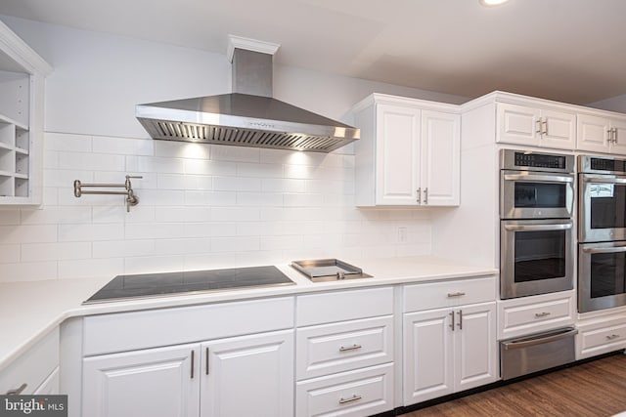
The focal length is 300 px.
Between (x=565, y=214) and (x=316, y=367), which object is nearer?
(x=316, y=367)

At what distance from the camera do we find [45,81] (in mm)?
1745

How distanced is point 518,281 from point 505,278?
0.14m

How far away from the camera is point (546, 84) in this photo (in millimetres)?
2633

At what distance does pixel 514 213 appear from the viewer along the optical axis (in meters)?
2.14

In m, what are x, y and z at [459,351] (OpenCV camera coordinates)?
(0.97, 0.95, 2.01)

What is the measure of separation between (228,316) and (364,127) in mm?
1632

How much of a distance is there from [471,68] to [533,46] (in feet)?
1.34

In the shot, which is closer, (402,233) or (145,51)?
(145,51)

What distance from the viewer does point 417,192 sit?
228 cm

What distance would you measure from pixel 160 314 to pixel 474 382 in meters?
2.03

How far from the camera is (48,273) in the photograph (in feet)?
5.75

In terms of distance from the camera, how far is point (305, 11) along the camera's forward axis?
65.2 inches

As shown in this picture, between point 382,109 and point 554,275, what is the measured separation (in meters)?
1.81

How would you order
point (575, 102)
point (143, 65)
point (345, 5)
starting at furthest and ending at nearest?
point (575, 102) > point (143, 65) > point (345, 5)

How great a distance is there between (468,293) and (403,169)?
3.16 feet

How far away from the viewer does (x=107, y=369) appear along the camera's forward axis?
134cm

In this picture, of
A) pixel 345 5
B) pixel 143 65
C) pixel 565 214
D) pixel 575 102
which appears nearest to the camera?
pixel 345 5

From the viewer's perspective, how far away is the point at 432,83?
260cm

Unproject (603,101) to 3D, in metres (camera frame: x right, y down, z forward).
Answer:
(2.93, -1.09, 3.06)

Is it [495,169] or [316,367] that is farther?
[495,169]

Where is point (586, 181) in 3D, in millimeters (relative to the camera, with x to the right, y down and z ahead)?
(2129, -213, 2357)

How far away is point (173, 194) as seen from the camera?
198 cm
